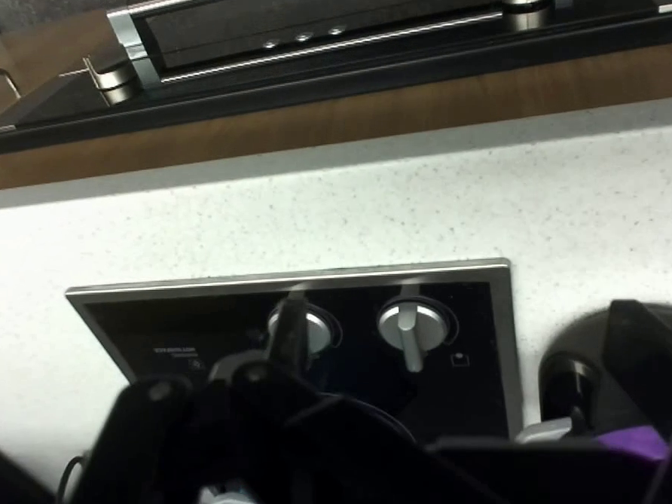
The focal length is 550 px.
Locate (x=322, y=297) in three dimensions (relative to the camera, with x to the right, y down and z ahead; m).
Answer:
(-0.008, 0.029, 0.349)

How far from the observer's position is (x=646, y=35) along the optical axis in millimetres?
343

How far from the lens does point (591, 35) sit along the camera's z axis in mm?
350

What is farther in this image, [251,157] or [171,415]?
[251,157]

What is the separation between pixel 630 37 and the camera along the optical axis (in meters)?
0.346

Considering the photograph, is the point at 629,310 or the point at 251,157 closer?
the point at 629,310

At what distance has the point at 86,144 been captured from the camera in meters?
0.461

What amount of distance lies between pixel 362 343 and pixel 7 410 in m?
0.381

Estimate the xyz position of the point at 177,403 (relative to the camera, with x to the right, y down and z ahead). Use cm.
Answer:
(-3.0, 2.9, 10.5)

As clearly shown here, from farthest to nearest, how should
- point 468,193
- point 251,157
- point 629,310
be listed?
point 251,157
point 468,193
point 629,310

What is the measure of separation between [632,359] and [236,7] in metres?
0.515

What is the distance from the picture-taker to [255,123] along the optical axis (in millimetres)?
414

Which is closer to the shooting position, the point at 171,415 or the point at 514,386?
the point at 171,415

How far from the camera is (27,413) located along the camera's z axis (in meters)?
0.532

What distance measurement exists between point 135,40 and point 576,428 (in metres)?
0.499

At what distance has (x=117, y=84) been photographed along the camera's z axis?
0.494 meters

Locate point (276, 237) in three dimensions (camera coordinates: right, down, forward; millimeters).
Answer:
(-35, -9, 327)

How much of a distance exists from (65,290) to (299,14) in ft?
1.052

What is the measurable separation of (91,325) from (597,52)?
1.310 feet

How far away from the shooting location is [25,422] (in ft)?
1.788

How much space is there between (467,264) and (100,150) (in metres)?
0.304

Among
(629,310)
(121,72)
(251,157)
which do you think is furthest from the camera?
(121,72)

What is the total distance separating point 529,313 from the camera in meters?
0.330
